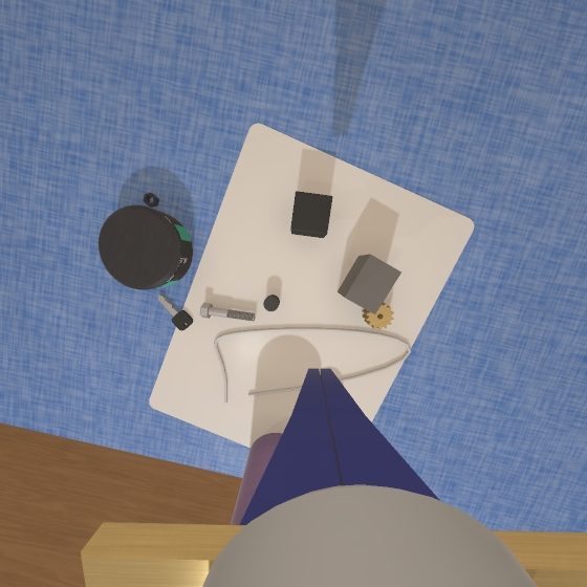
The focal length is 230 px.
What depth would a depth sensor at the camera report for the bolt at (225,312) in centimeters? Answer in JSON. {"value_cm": 25.5}
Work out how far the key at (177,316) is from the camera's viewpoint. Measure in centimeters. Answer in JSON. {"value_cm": 26.6}
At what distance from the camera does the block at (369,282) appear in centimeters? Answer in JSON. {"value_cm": 21.6}
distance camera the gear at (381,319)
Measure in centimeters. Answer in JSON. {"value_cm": 24.6}
